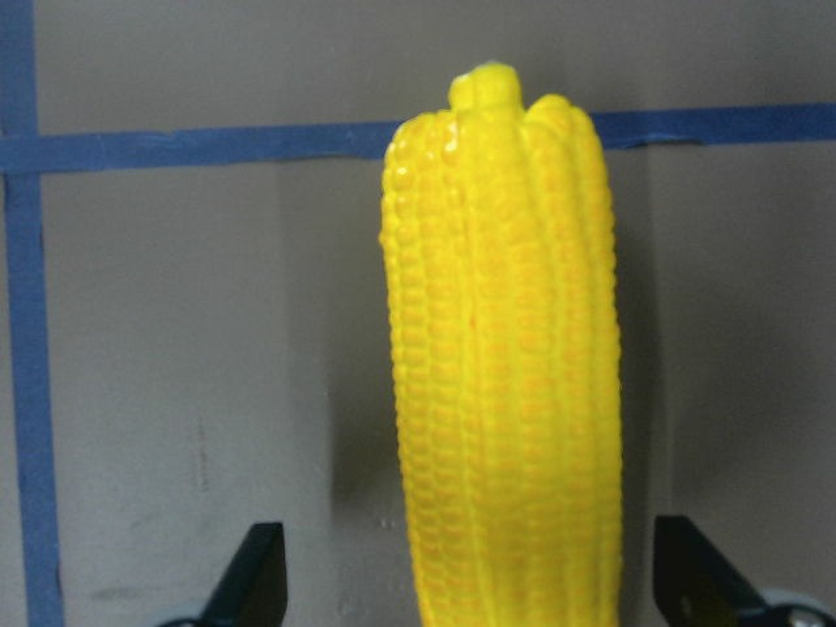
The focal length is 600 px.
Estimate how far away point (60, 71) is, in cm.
15.8
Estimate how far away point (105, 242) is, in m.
0.159
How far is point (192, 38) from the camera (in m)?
0.158
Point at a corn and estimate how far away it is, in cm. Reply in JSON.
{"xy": [498, 229], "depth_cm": 11.5}
